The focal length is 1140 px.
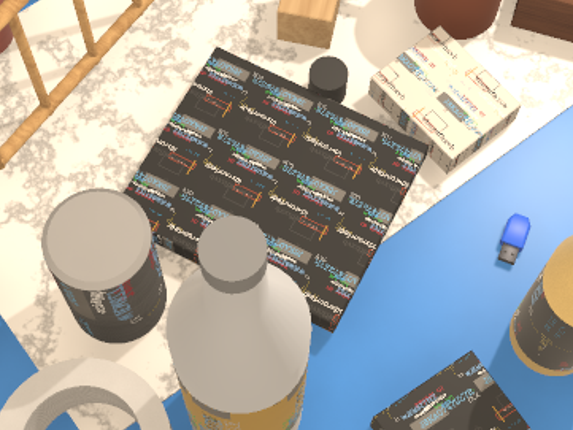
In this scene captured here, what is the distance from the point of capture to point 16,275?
803mm

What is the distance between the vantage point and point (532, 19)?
2.853 feet

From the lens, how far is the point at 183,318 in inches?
22.60

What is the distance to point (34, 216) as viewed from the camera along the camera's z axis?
82.0cm

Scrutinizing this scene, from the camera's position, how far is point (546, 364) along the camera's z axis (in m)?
0.763

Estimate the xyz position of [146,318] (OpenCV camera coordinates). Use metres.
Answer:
(-0.092, 0.068, 0.759)

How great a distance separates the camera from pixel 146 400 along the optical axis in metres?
0.723

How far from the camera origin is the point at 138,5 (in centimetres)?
87.1

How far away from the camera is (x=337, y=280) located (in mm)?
783

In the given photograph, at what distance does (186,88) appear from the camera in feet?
2.826
